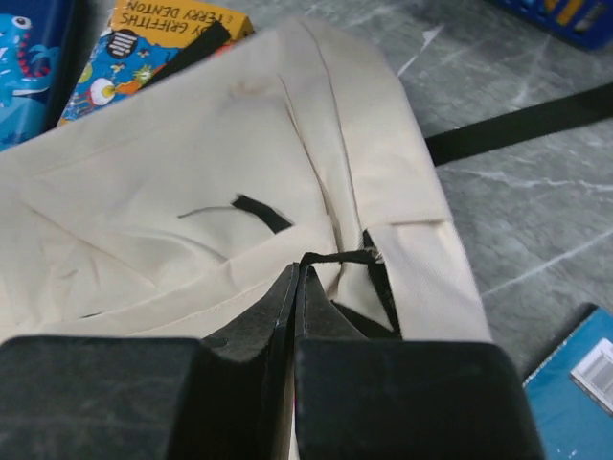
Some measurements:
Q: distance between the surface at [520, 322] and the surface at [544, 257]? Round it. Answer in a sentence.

In the real scene, the surface at [520, 322] and the surface at [544, 257] are separated by 5cm, point to point.

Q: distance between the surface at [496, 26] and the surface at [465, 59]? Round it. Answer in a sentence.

In the real scene, the surface at [496, 26] and the surface at [465, 59] are separated by 4cm, point to point.

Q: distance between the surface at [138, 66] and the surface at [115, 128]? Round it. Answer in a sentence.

In the real scene, the surface at [138, 66] and the surface at [115, 128] are separated by 9cm, point to point.

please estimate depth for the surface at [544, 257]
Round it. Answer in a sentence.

From the viewpoint of this photo, the surface at [544, 257] is 28cm away.

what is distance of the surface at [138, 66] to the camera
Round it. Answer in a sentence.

The range from the camera to the surface at [138, 66] is 35cm.

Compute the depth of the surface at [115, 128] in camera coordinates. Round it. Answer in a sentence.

The camera is separated from the surface at [115, 128] by 30cm.

